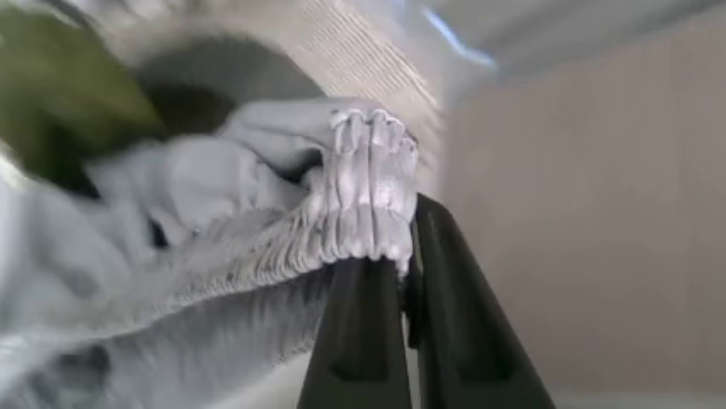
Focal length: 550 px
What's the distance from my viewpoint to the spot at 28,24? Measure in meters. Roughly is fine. ~0.39 m.
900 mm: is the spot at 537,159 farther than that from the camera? Yes.
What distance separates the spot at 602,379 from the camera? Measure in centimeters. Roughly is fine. ~98 cm.
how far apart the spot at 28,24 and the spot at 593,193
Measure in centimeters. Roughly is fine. ~102 cm.
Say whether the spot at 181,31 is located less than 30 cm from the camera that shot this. No.
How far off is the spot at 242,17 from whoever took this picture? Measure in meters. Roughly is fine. ~0.72 m.
